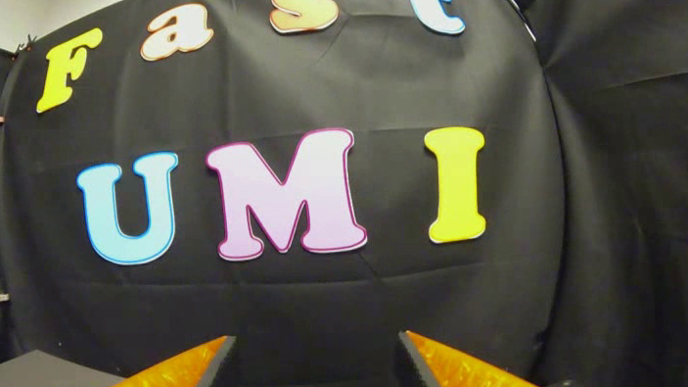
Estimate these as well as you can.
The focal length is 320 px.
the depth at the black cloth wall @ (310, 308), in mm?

The camera is 682 mm from the black cloth wall @ (310, 308).

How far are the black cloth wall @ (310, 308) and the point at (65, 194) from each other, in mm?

About 781 mm apart.

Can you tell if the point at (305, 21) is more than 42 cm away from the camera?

yes

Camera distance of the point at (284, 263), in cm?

It's about 68.8 cm away.

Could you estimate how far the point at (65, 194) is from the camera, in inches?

Estimated at 25.8 in.

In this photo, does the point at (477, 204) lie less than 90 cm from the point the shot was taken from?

yes

